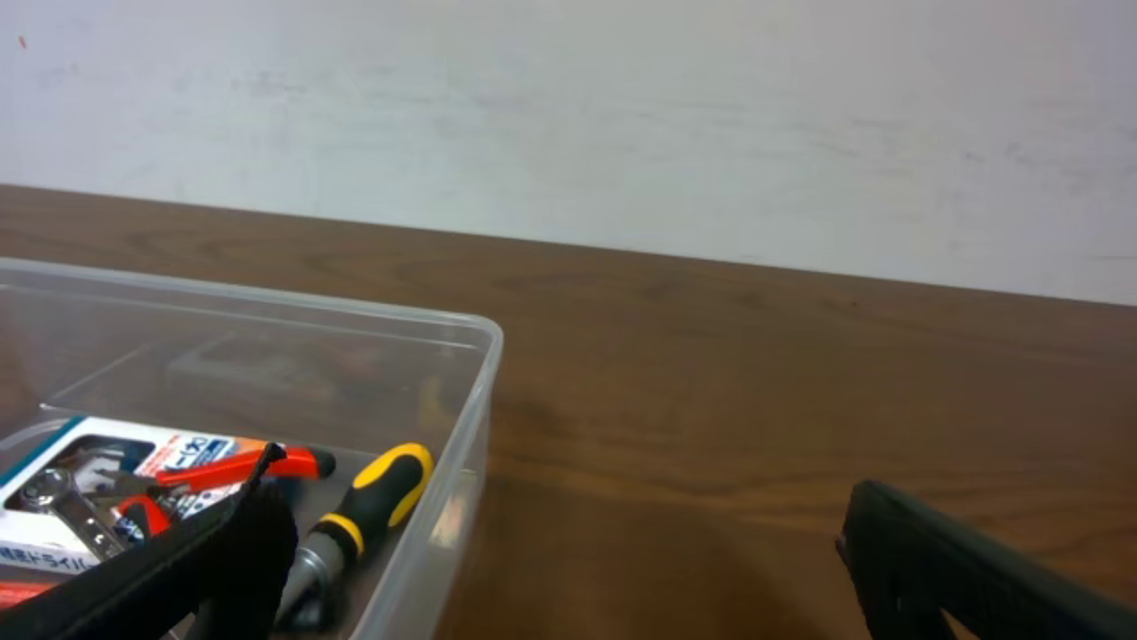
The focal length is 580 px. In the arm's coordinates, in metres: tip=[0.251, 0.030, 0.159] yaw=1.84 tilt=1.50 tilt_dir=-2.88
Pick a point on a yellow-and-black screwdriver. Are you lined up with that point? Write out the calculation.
Yellow-and-black screwdriver: at (356, 516)
Spot straight below the gripper: below the image
Error right in the image ≈ -0.093 m
Error up in the image ≈ 0.122 m
Image right, in the arm's axes = (cos(yaw), sin(yaw)) = (cos(1.84), sin(1.84)) = (-0.266, 0.964)
Image up, in the arm's axes = (-sin(yaw), cos(yaw)) = (-0.964, -0.266)
Move = error right × image right + error up × image up = -0.093 × (-0.266, 0.964) + 0.122 × (-0.964, -0.266) = (-0.093, -0.122) m
Target = tip + move = (0.251, 0.030) + (-0.093, -0.122) = (0.158, -0.092) m
Distance to move = √((-0.093)² + (-0.122)²) = 0.153 m
Lined up (within 0.02 m)? 0.153 ≥ 0.02, so no
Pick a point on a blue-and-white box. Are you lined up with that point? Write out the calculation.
Blue-and-white box: at (80, 466)
Spot straight below the gripper: below the image
Error right in the image ≈ -0.245 m
Error up in the image ≈ 0.154 m
Image right, in the arm's axes = (cos(yaw), sin(yaw)) = (cos(1.84), sin(1.84)) = (-0.266, 0.964)
Image up, in the arm's axes = (-sin(yaw), cos(yaw)) = (-0.964, -0.266)
Move = error right × image right + error up × image up = -0.245 × (-0.266, 0.964) + 0.154 × (-0.964, -0.266) = (-0.083, -0.277) m
Target = tip + move = (0.251, 0.030) + (-0.083, -0.277) = (0.168, -0.247) m
Distance to move = √((-0.083)² + (-0.277)²) = 0.289 m
Lined up (within 0.02 m)? 0.289 ≥ 0.02, so no
